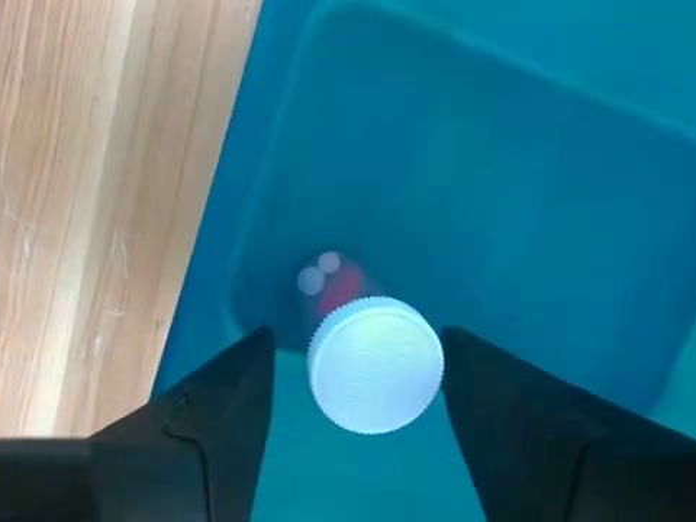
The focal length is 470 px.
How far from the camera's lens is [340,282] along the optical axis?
0.14 m

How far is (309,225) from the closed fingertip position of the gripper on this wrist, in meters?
0.05

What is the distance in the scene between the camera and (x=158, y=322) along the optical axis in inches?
5.63

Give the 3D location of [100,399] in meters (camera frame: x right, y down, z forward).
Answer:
(-0.079, 0.044, 0.144)

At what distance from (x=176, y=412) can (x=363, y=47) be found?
0.12m

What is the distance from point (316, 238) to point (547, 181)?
0.256 ft

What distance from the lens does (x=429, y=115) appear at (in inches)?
5.76

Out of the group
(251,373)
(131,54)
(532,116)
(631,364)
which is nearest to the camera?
(251,373)

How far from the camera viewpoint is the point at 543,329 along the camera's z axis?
16.9 centimetres

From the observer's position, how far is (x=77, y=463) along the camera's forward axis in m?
0.03

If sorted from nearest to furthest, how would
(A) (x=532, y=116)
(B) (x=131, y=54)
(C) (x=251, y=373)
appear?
(C) (x=251, y=373) → (B) (x=131, y=54) → (A) (x=532, y=116)

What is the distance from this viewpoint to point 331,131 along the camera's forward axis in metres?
0.14

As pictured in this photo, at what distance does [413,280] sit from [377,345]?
0.07 metres

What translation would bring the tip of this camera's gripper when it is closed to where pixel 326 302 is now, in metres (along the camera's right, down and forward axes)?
(-0.009, -0.007, 0.031)

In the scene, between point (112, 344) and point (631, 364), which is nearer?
point (112, 344)

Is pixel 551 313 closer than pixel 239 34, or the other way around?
pixel 239 34

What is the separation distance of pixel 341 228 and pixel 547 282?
74mm

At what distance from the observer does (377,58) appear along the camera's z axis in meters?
0.14

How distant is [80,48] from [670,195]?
19.1 cm

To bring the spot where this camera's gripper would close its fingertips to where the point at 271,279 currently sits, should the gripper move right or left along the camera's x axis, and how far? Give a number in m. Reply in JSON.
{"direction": "left", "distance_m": 0.027}

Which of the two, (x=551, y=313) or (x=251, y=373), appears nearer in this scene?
(x=251, y=373)

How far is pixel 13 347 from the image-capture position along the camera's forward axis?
13.5cm

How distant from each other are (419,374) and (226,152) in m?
0.09

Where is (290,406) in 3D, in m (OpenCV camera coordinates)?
(-0.020, 0.049, 0.158)

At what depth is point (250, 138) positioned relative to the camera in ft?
0.45

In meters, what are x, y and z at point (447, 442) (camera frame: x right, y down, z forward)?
(0.036, 0.066, 0.173)

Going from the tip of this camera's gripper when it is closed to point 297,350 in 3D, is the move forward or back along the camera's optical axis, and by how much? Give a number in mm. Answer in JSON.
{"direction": "forward", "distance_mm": 44}
